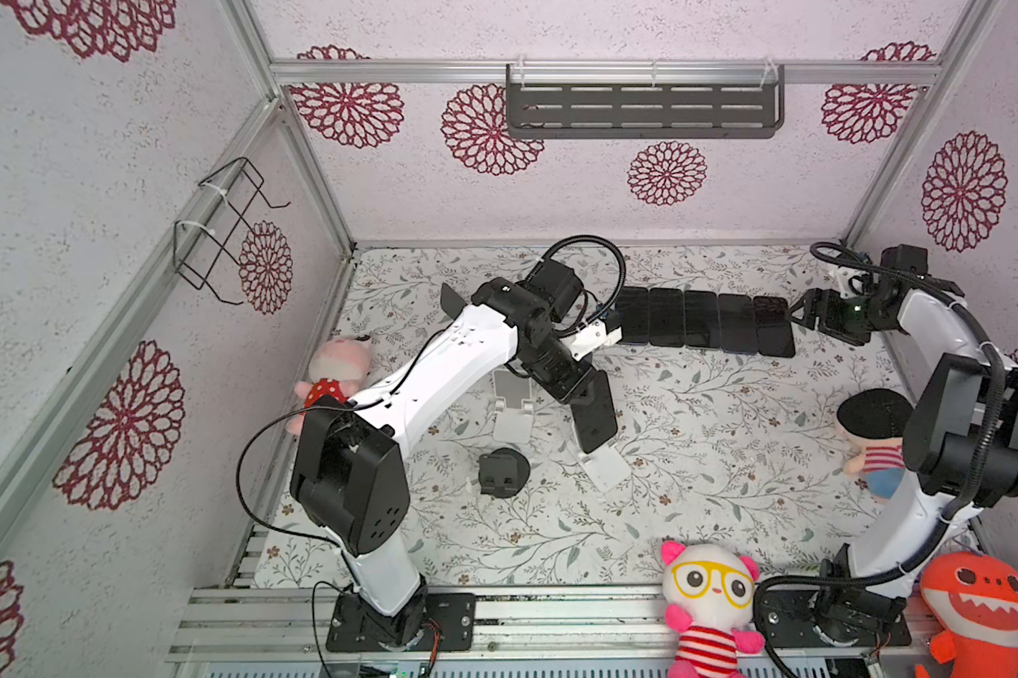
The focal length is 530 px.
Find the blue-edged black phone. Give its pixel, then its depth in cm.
(738, 321), 110.4 cm
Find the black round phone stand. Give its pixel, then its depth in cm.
(505, 473), 85.1 cm
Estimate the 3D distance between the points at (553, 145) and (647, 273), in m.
0.343
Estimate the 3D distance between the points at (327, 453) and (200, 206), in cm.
50.4
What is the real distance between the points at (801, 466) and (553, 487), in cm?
42.0
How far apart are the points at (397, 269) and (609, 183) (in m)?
0.512
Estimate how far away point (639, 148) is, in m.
1.104
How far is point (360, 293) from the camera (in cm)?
115.9
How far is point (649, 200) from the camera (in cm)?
121.1
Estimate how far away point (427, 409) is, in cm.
49.9
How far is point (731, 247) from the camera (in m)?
1.240
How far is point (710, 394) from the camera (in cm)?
99.5
